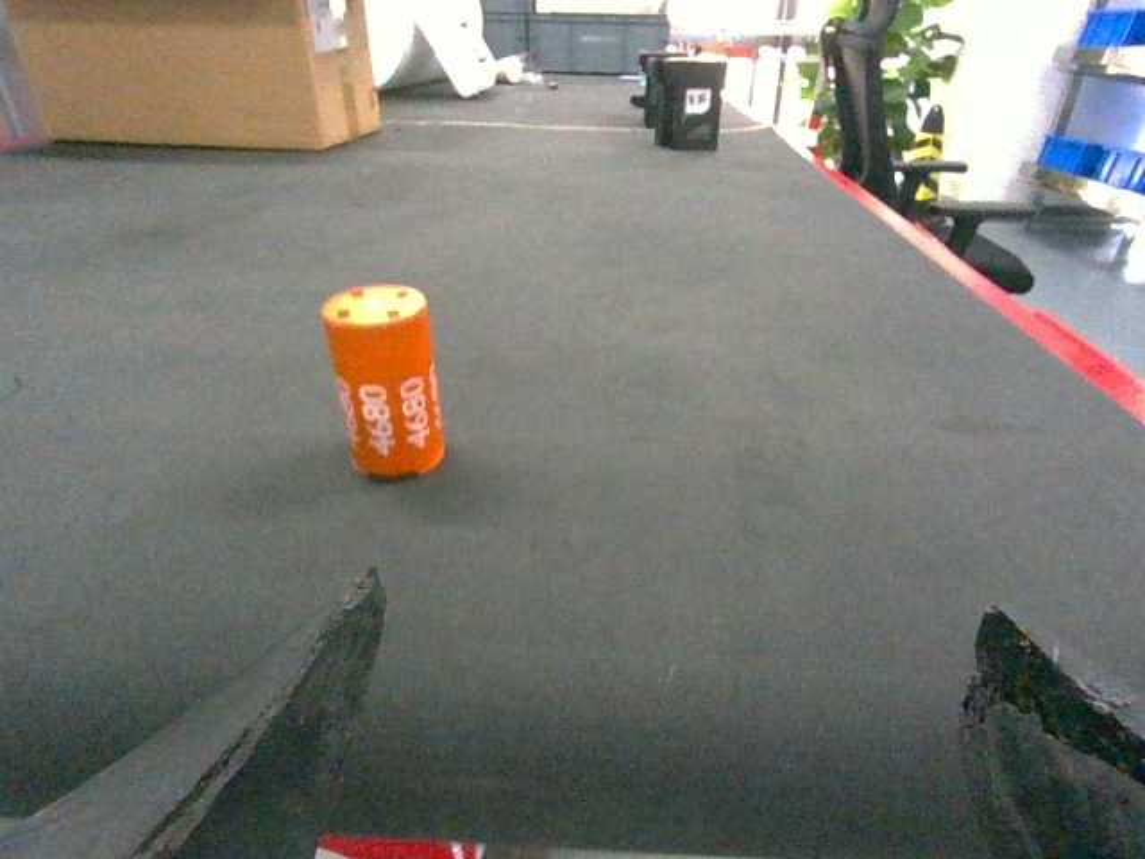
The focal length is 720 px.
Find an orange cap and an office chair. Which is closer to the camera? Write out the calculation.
Orange cap: at (385, 380), depth ≈ 30.9 cm
Office chair: at (865, 108), depth ≈ 175.1 cm
Depths: 30.9 < 175.1
Closer to the camera: orange cap
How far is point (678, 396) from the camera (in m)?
0.420
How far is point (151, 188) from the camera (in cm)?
87.5
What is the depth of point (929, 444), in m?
0.378
